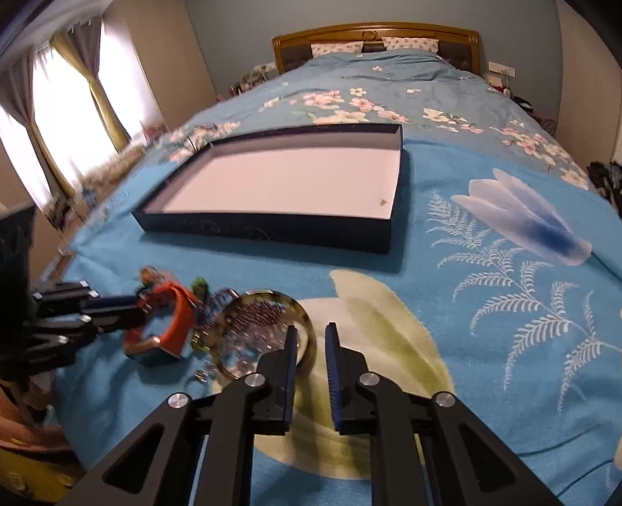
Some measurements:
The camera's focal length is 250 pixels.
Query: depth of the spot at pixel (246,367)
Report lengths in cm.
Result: 12.9 cm
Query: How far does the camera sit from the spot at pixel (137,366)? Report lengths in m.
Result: 0.143 m
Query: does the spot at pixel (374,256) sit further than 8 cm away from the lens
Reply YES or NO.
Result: YES
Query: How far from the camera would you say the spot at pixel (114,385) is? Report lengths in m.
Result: 0.132 m
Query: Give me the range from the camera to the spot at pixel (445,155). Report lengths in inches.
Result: 9.6 in
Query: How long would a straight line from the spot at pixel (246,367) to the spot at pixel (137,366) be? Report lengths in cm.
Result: 10.0 cm
